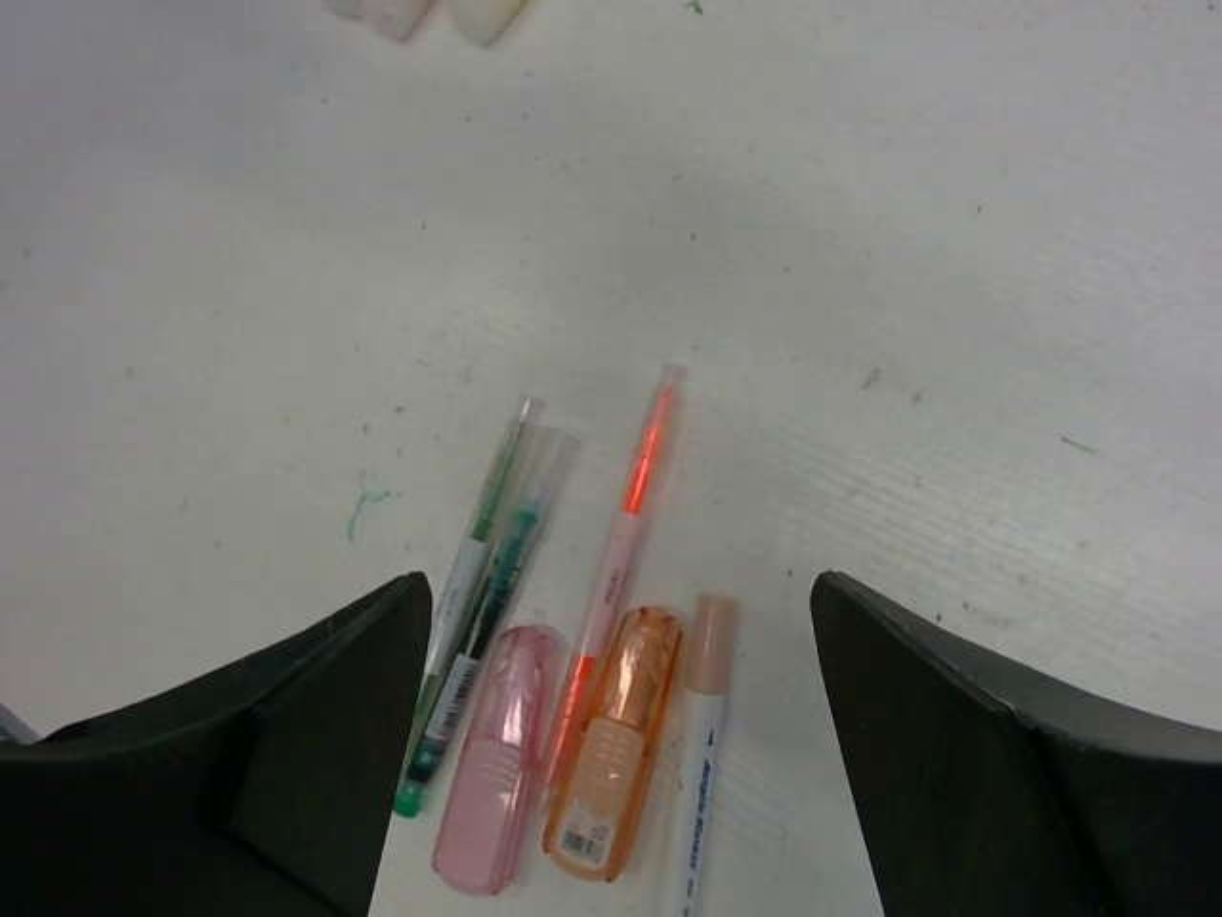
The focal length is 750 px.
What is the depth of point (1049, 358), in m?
0.23
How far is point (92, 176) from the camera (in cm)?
34.3
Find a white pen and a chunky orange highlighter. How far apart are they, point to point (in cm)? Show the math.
White pen: at (711, 644), depth ≈ 23.9 cm
Chunky orange highlighter: at (604, 774), depth ≈ 23.2 cm
Offset in the image plane ≈ 5.1 cm
Depth offset = 23.9 − 23.2 = 0.7 cm
Distance = √(offset in the image plane² + depth offset²) = √(5.1² + 0.7²) = 5.1 cm
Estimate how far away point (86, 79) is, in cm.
35.4
